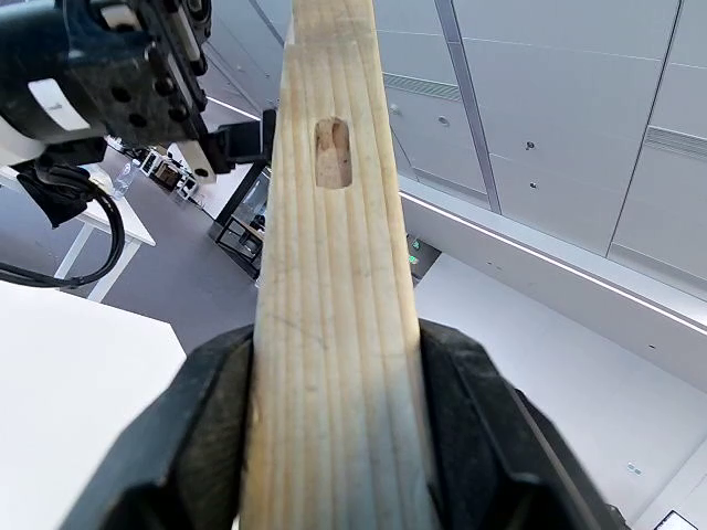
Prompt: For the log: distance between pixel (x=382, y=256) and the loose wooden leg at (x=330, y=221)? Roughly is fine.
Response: 2 cm

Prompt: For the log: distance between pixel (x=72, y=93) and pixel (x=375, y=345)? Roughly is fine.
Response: 14 cm

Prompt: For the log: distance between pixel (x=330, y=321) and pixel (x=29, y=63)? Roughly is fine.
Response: 14 cm

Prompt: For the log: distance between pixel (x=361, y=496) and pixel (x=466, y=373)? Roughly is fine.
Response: 3 cm

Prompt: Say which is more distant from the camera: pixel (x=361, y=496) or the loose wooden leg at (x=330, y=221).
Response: the loose wooden leg at (x=330, y=221)

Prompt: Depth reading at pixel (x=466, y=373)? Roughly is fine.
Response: 7 cm

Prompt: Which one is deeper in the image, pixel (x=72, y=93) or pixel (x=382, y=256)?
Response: pixel (x=72, y=93)

